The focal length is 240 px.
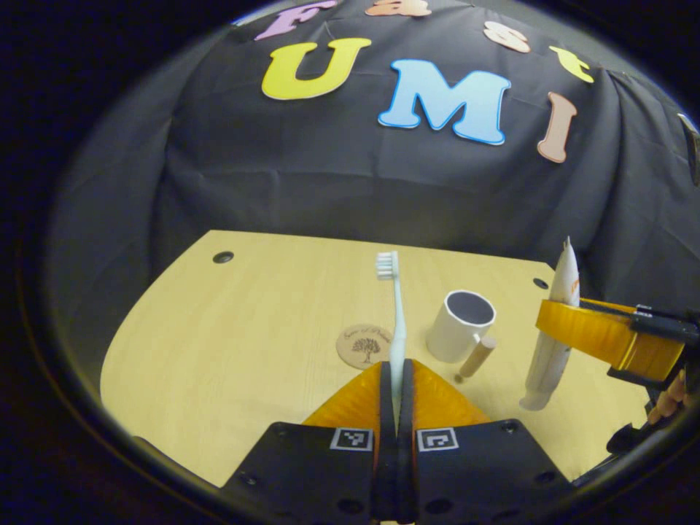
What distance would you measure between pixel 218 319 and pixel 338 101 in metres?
0.763

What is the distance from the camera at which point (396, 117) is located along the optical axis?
605 mm

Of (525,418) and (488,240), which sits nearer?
(525,418)

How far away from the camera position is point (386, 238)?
823 mm

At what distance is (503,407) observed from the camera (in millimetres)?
219

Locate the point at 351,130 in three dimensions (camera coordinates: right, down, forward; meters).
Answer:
(-0.017, -0.482, 0.647)

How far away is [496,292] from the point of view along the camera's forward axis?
51.1cm

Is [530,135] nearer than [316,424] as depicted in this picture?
No

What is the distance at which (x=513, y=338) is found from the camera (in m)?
0.353

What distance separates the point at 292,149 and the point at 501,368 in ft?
2.886

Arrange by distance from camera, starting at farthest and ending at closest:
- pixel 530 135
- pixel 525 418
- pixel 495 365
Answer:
1. pixel 530 135
2. pixel 495 365
3. pixel 525 418

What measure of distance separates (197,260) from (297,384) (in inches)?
20.10

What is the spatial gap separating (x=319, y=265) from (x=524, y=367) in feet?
1.716

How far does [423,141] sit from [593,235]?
982 mm

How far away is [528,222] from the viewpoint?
27.69 inches

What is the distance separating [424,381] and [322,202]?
75.4 cm

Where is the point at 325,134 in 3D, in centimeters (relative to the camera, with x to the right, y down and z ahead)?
(-10.2, -47.3, 66.1)

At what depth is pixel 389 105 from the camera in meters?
0.586

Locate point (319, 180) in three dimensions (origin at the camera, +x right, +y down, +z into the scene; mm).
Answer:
(-115, -312, 745)

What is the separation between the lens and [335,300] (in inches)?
17.82

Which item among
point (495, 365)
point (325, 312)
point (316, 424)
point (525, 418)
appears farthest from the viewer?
point (325, 312)

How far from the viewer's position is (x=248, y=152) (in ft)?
2.311
